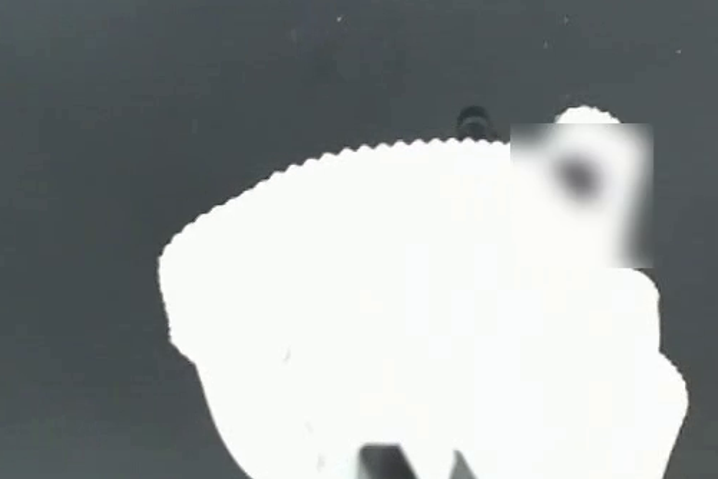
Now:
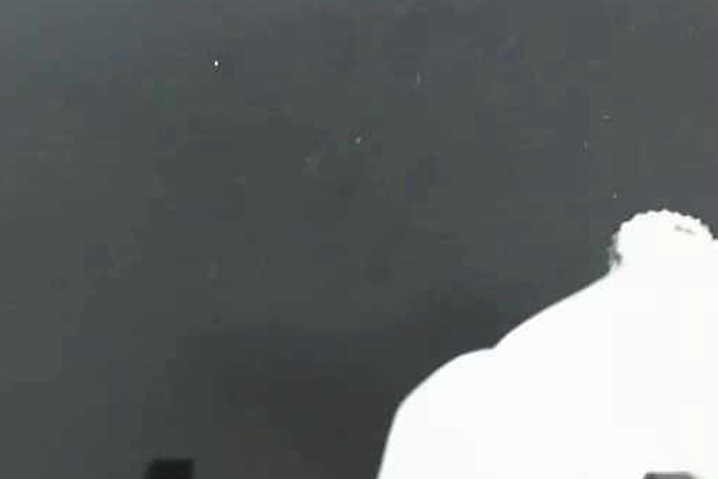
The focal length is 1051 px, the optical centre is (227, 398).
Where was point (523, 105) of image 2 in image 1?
[493, 2]
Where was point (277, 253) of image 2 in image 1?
[255, 118]
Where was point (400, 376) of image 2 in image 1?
hidden
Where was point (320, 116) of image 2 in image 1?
out of view
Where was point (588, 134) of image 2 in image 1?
[549, 35]
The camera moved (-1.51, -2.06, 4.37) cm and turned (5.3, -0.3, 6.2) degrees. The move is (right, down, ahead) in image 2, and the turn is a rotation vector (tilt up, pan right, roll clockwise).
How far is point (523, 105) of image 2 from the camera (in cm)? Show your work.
Match in image 1: (493, 2)
Lens distortion: small
Corrected for the turn = (493, 2) rotated by (-5.3, 0.3, -6.2) degrees = (453, 83)
Shift in x = 453 - 523 = -70 px
Pixels from centre = 453 - 227 = 226 px
Depth = (focal length * move right - pixels from centre * move ahead) / shift = (1051 * (-1.51) - 226 * 4.37) / (-70) = (-1587.01 - 987.62) / (-70) = -2574.63 / (-70) = 36.8 cm
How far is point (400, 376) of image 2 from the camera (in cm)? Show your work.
Match in image 1: hidden, so can't triangulate
Depth by eye: about 41.7 cm
